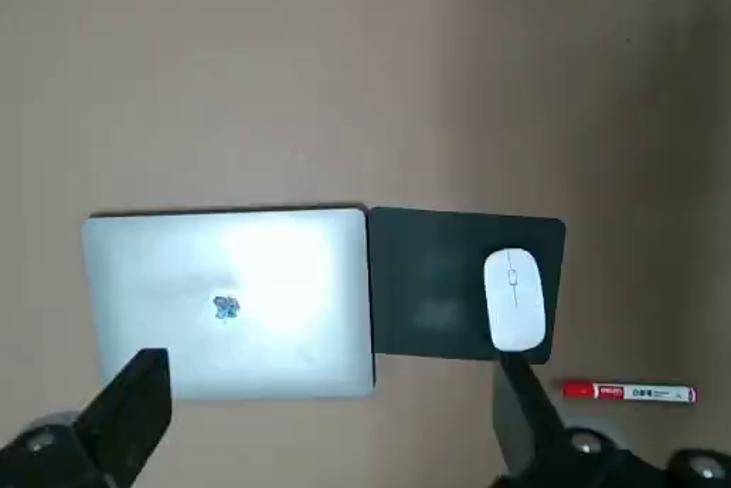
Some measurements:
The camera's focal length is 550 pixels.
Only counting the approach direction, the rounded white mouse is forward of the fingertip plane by 40 cm.
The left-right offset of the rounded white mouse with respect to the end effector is 16 cm right.
